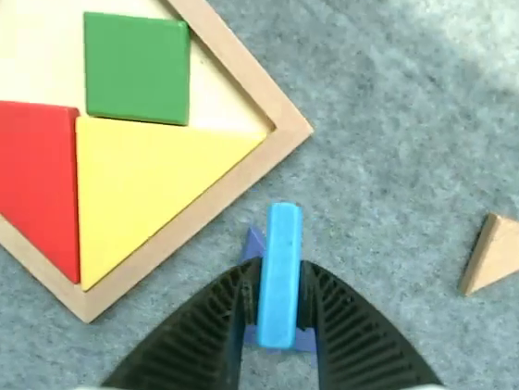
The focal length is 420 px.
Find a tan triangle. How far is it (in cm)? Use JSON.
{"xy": [507, 249], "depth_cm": 16.4}
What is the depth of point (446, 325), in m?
0.18
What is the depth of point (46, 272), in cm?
16.2
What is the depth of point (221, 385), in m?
0.08
